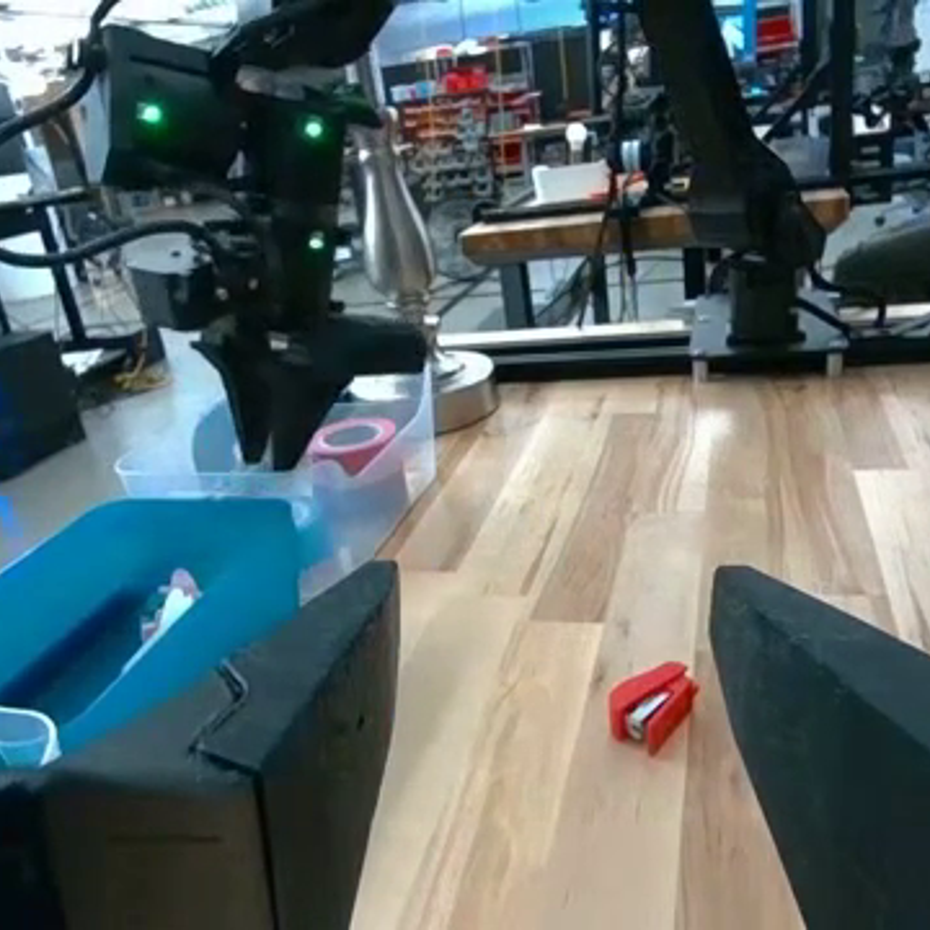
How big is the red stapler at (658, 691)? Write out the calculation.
Physical size ≈ 4.3 cm
Edge pixels: (617, 740), (682, 664)
Apparent size = sqrt((682 - 617)^2 + (740 - 664)^2) = 100 px
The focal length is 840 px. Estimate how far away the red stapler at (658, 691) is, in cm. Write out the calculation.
Depth = focal length * physical size / apparent size = 840 * 4.3 / 100 = 36.1 cm
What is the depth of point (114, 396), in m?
4.338
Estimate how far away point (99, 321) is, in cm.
490.9
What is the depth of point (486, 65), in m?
4.013
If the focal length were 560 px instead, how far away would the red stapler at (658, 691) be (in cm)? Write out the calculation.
Depth = focal length * physical size / apparent size = 560 * 4.3 / 100 = 24.1 cm
